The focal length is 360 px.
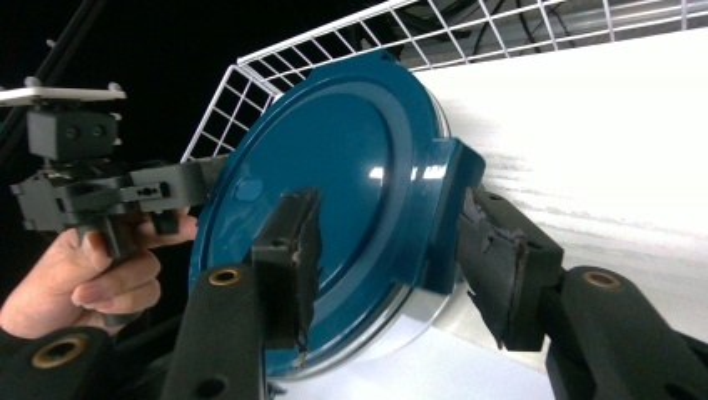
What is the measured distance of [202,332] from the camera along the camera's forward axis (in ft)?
0.199

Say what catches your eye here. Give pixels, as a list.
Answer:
- blue lid (334, 167)

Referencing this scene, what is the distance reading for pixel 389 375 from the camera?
0.383m

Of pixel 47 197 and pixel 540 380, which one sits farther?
pixel 540 380

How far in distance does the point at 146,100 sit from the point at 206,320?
115.9 centimetres

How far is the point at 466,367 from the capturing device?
0.338 m

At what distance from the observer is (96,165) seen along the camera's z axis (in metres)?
0.249

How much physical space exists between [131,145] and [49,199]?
3.074 feet

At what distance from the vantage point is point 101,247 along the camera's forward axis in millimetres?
231

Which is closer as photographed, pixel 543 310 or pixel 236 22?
pixel 543 310

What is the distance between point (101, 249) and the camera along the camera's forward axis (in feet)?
0.759

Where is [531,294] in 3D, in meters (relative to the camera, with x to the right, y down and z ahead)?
(0.034, 0.018, 0.069)

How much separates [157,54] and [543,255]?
1.216 metres

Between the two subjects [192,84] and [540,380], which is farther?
[192,84]

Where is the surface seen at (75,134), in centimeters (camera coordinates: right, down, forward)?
(-18.4, -4.4, 23.9)

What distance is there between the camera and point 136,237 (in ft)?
0.864

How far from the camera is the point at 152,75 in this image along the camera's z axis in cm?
103.4

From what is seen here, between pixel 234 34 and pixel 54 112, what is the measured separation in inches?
43.74
